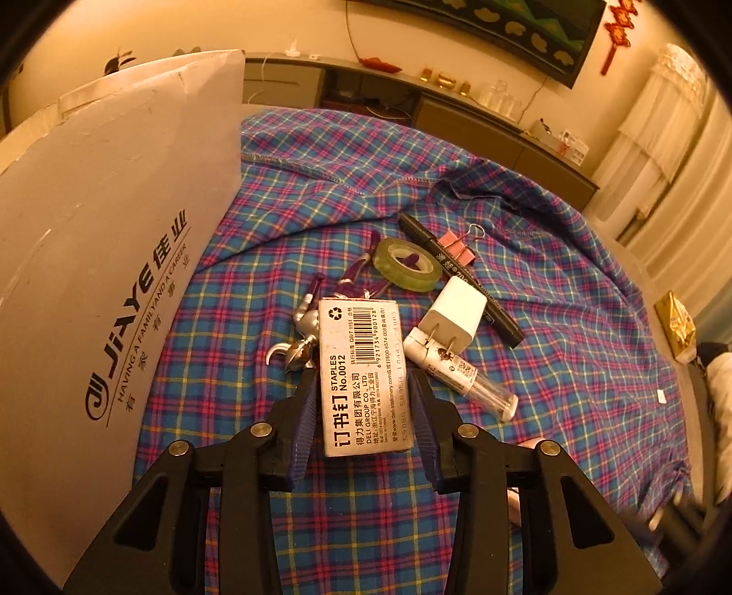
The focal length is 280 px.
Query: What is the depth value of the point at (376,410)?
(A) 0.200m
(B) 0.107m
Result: B
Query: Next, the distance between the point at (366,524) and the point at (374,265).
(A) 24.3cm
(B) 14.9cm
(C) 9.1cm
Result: B
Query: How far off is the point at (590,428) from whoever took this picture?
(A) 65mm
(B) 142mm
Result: B
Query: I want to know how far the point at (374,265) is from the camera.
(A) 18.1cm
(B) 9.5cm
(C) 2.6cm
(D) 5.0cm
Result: A
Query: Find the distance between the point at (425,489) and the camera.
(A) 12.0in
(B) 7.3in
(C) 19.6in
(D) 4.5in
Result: D
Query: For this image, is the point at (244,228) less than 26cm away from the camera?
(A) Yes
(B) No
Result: A
